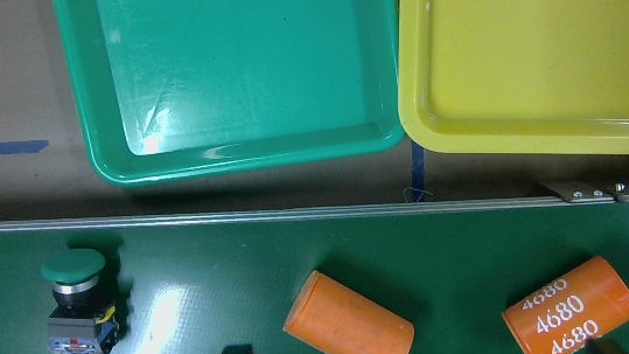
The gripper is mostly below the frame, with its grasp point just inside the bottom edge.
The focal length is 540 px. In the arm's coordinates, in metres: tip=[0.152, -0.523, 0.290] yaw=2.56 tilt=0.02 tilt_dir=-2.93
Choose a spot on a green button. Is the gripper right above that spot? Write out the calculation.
Green button: pixel (71, 265)
Where the gripper would land: (389, 207)
Offset right in the picture ~ -0.222 m
Offset up in the picture ~ -0.035 m
Picture right, in the arm's axes = (cos(yaw), sin(yaw)) = (cos(2.56), sin(2.56)) = (-0.836, 0.549)
Picture up, in the arm's axes = (-sin(yaw), cos(yaw)) = (-0.549, -0.836)
Move = offset right * picture right + offset up * picture up = -0.222 * (-0.836, 0.549) + (-0.035) * (-0.549, -0.836) = (0.205, -0.093) m
Goal = tip + move = (0.152, -0.523) + (0.205, -0.093) = (0.357, -0.616) m
Distance to move = sqrt(0.205**2 + (-0.093)**2) = 0.225 m
Lined up (within 0.02 m)? 0.225 >= 0.02, so no
